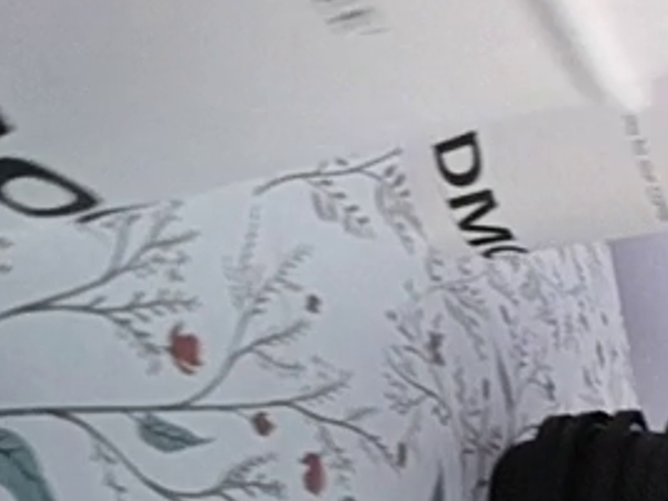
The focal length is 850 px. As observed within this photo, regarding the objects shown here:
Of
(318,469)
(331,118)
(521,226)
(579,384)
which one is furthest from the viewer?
(579,384)

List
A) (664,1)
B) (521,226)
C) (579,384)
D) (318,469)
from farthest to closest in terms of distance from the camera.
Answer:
(579,384) → (521,226) → (318,469) → (664,1)

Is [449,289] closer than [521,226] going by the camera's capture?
No

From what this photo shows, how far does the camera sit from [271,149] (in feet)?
0.368

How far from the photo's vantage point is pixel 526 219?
0.297 m

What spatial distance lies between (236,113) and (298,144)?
11mm

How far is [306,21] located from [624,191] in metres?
0.210

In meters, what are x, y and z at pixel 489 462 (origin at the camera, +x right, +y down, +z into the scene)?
(0.062, 0.081, 0.324)

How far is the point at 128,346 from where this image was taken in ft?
0.559

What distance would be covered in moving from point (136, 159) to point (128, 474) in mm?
74

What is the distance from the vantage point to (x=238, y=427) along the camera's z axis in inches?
7.70

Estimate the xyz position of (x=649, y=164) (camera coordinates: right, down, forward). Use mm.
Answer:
(102, -28, 264)

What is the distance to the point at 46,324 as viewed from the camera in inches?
6.00

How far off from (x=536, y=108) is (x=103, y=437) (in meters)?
0.104

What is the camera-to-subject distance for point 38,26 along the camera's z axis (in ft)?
0.332

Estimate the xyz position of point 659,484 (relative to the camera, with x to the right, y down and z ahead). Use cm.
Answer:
(11.5, 7.8, 27.6)

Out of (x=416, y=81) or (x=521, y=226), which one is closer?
(x=416, y=81)

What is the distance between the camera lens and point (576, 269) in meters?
0.517

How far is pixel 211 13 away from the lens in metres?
0.091

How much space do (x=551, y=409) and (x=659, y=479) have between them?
13.2 cm

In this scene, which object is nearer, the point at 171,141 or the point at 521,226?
the point at 171,141

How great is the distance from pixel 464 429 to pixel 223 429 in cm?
14.2

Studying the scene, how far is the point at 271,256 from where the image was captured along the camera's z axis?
0.224 m
